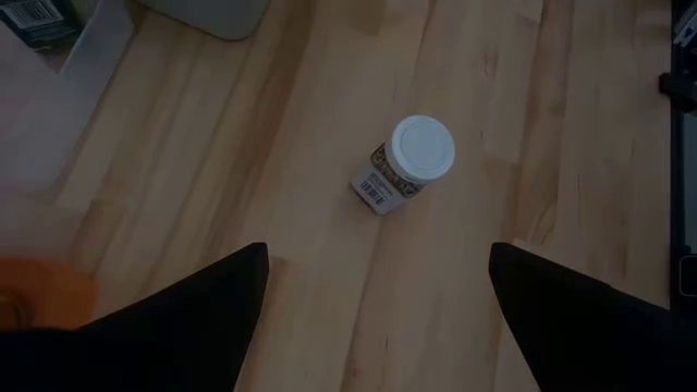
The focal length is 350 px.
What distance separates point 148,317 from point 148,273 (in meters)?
0.246

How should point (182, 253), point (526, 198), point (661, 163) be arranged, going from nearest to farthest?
point (182, 253) → point (526, 198) → point (661, 163)

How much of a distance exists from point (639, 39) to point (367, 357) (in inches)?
20.76

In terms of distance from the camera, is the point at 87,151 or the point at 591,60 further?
the point at 591,60

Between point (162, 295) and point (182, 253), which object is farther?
point (182, 253)

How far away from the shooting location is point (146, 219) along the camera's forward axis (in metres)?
0.280

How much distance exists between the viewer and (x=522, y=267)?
0.090 meters

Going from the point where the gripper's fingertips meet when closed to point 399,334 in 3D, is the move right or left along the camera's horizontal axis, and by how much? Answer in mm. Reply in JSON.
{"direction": "right", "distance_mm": 32}

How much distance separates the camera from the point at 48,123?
0.915ft

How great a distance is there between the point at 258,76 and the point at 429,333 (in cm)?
28.1

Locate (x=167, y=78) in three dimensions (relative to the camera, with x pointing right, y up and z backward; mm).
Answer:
(-162, 106, -309)

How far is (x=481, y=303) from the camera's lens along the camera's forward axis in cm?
32.8

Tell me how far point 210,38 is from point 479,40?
0.287 meters

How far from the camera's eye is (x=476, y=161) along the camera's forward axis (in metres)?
0.361

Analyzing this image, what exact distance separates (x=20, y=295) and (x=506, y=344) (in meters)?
0.388

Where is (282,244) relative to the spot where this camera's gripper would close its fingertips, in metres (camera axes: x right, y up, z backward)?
(-0.068, -0.019, -0.190)

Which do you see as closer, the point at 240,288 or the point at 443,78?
the point at 240,288

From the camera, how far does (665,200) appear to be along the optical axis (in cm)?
40.6

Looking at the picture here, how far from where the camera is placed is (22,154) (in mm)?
270

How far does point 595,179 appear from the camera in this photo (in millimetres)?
390

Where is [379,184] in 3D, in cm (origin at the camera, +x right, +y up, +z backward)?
(2.1, 1.1, -26.6)

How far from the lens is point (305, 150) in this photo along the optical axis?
0.323 meters

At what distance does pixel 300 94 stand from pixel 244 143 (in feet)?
0.234

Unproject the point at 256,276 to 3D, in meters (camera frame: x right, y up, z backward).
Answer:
(-0.025, -0.020, -0.094)

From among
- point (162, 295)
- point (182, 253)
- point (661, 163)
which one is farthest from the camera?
point (661, 163)

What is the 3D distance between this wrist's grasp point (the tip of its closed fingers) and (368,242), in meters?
0.208

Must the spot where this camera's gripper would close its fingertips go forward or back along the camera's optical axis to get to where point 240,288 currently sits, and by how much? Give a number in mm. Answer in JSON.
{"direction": "back", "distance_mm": 26}
